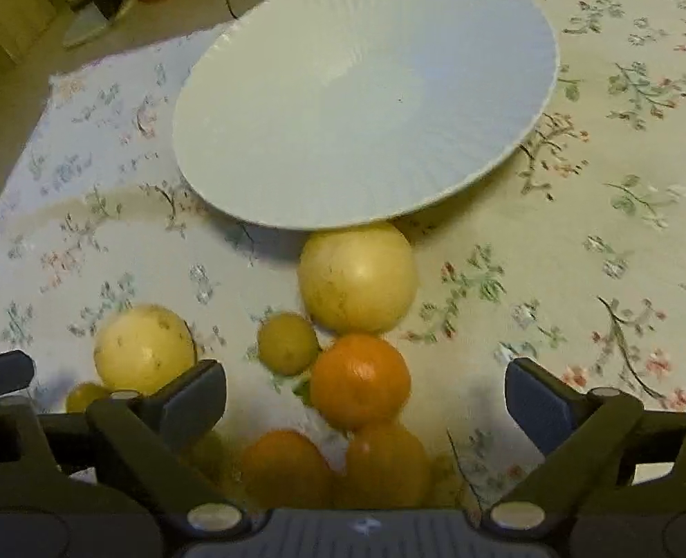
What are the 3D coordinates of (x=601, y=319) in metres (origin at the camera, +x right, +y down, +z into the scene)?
(0.105, 0.018, 0.191)

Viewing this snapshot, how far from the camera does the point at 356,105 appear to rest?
0.945 feet

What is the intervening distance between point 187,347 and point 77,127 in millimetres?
266

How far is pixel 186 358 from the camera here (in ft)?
0.76

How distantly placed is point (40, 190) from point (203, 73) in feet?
0.59

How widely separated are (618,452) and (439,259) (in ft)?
0.54

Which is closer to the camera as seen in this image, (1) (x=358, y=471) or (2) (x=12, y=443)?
(2) (x=12, y=443)

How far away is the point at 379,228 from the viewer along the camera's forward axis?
0.21m

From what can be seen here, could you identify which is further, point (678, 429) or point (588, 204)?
point (588, 204)

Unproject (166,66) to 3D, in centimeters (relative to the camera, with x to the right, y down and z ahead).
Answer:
(-14.5, -16.9, 37.5)

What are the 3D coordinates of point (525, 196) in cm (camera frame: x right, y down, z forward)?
(8.5, -3.7, 22.6)

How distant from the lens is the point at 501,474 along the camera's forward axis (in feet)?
0.58

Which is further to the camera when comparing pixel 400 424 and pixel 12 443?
pixel 400 424

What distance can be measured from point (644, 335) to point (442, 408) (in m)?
0.09

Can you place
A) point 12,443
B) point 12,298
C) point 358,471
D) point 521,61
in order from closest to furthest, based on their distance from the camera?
point 12,443
point 358,471
point 521,61
point 12,298

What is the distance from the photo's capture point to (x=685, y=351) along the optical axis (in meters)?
0.17

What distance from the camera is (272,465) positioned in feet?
0.59

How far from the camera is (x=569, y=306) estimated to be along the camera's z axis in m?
0.20

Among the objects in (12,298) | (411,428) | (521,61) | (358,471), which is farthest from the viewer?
(12,298)

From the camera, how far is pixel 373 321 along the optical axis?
0.21 m

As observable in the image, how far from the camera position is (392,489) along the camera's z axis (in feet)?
0.56

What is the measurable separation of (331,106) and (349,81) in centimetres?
2.3

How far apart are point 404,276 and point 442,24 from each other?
0.17 m
